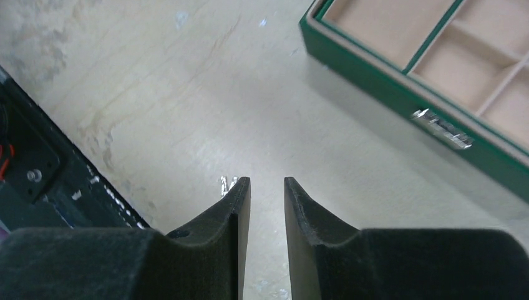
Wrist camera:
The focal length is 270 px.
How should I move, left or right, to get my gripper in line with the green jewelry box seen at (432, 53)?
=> Right
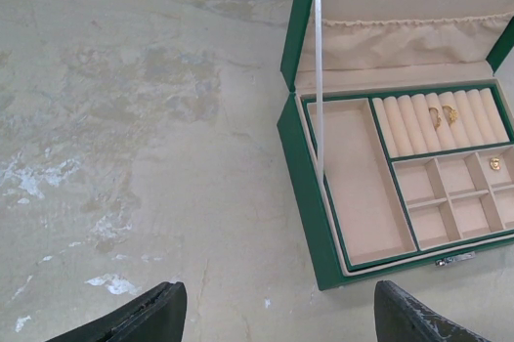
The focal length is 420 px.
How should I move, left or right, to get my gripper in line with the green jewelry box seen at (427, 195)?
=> Right
